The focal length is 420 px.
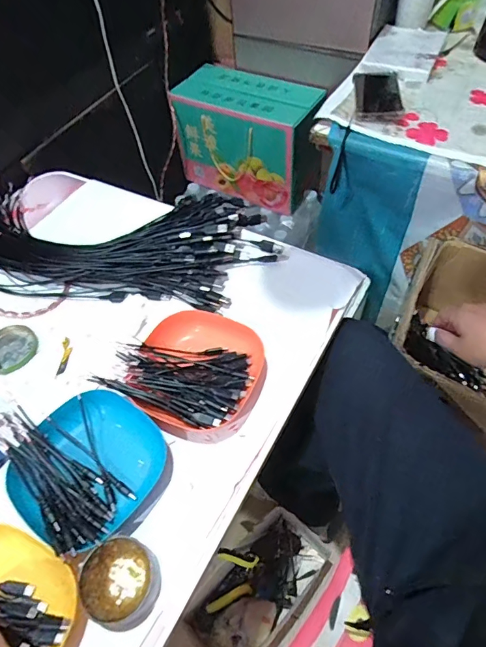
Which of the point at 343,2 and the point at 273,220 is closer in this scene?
the point at 343,2

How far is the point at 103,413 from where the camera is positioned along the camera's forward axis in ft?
1.504

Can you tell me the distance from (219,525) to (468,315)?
0.374 metres

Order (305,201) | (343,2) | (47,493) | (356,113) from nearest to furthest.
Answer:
1. (47,493)
2. (356,113)
3. (343,2)
4. (305,201)

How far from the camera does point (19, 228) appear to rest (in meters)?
0.666

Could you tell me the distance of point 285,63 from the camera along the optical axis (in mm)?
953

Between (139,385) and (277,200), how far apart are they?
0.719m

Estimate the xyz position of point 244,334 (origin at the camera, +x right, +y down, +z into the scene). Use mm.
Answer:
(2, 13, 489)

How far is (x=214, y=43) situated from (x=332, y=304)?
0.825m

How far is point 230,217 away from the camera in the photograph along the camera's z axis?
1.923 ft

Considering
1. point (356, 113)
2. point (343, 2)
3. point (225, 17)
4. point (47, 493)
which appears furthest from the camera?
point (225, 17)

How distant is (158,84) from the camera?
922 mm

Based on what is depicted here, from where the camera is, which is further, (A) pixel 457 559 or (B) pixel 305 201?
(B) pixel 305 201

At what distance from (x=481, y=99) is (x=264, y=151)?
42.3cm

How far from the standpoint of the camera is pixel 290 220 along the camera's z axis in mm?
1032

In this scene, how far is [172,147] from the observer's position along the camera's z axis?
3.440 ft

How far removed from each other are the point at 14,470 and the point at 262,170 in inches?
32.10

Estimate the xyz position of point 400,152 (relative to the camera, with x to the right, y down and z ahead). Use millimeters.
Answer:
(255, -277, 685)

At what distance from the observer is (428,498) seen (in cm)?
46.9

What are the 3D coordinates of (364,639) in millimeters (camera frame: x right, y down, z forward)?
(138, 359, 481)

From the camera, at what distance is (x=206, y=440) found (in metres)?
0.445

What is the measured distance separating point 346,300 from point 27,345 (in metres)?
0.408

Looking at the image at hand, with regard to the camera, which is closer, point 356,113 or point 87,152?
point 356,113
